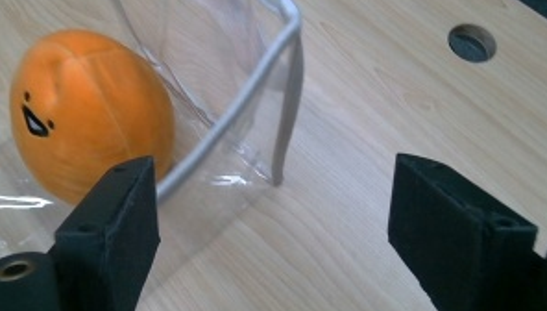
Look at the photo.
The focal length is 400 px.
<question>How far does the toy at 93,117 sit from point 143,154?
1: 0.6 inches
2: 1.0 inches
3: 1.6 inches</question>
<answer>3</answer>
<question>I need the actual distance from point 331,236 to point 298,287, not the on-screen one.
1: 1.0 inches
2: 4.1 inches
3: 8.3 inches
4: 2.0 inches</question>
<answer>4</answer>
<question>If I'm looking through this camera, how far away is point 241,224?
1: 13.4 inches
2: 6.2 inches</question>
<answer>1</answer>
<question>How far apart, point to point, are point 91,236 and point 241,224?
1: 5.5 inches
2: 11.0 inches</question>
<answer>2</answer>
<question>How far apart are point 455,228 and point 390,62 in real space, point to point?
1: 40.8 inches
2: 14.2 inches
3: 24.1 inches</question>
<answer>2</answer>
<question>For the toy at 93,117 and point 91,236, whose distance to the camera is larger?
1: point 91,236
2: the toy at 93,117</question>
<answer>2</answer>
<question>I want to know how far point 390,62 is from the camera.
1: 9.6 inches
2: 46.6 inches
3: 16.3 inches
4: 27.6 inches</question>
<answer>3</answer>
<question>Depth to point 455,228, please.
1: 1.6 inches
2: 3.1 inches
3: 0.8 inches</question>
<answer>2</answer>
